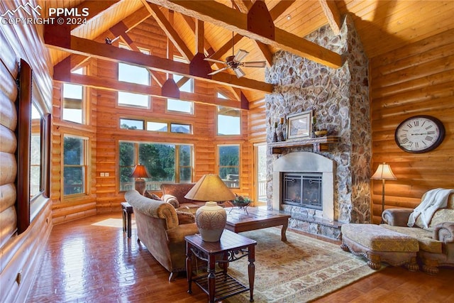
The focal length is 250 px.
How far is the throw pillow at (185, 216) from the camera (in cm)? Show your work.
Edge pixels: (177, 217), (194, 217)
Physical span ≈ 22.4 cm
Span in pixels = 194 − 177 = 17 px
Depth = focal length × physical span ÷ span in pixels = 250 × 22.4 ÷ 17 = 329.4 cm
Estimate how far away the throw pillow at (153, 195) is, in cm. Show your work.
Edge pixels: (143, 191), (161, 200)
Physical span ≈ 36.0 cm
Span in pixels = √((161 − 143)² + (200 − 191)²) = 20 px
Depth = focal length × physical span ÷ span in pixels = 250 × 36.0 ÷ 20 = 450.0 cm
